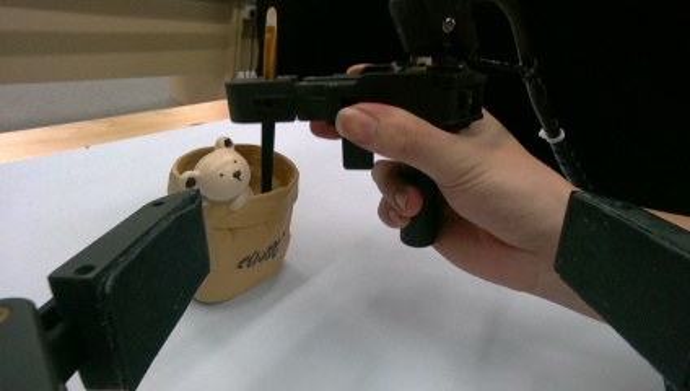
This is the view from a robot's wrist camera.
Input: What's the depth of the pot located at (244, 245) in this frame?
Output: 8 in
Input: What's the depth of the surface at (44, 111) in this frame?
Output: 69 in
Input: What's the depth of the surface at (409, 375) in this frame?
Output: 8 in
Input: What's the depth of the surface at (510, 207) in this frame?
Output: 7 in
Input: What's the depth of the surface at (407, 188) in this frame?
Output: 8 in
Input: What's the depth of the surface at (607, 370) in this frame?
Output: 10 in
